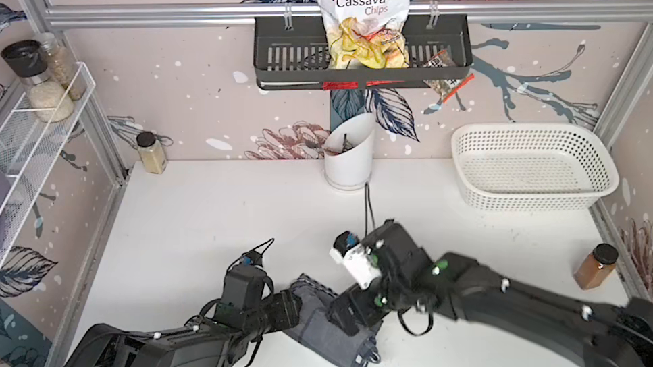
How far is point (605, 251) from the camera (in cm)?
94.0
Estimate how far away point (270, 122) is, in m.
1.192
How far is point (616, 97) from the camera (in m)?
1.105
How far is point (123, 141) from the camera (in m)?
1.223
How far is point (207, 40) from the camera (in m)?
1.027
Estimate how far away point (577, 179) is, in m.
1.203
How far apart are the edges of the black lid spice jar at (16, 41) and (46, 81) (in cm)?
8.0
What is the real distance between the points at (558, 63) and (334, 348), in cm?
79.4
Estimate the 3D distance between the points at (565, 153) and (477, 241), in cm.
37.2
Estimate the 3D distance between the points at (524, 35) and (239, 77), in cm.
62.0
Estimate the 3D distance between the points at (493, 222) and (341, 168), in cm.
36.6
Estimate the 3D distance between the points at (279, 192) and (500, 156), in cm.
56.9
